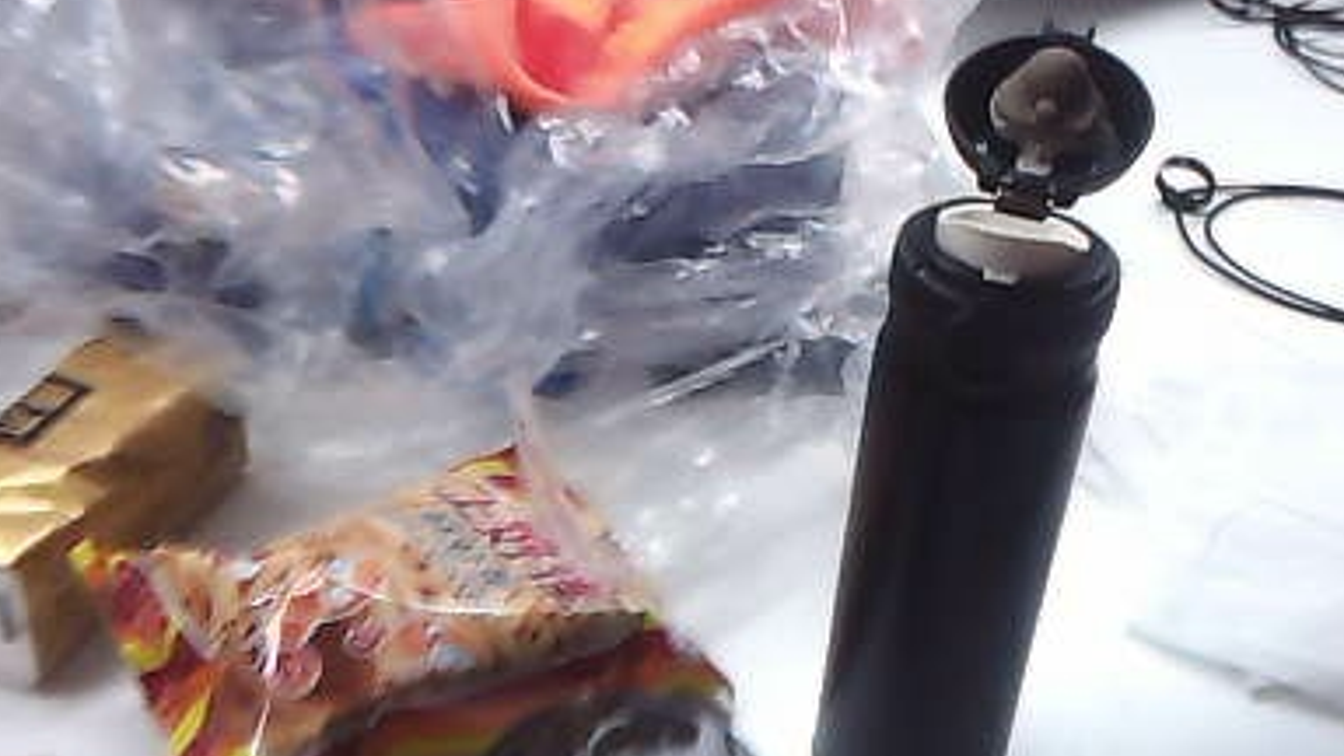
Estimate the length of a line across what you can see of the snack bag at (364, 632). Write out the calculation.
Real size ≈ 15.5 cm
Edge pixels: (151, 710), (608, 545)
Size in the image = √((608 − 151)² + (710 − 545)²) = 486 px
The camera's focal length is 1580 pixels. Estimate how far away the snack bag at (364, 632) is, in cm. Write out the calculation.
Distance from the camera = focal length × real size ÷ size in the image = 1580 × 15.5 ÷ 486 = 50.4 cm
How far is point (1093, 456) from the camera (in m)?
0.702
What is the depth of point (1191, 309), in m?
0.833
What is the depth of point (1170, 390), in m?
0.751
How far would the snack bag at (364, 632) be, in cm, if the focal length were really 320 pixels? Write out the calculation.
Distance from the camera = focal length × real size ÷ size in the image = 320 × 15.5 ÷ 486 = 10.2 cm
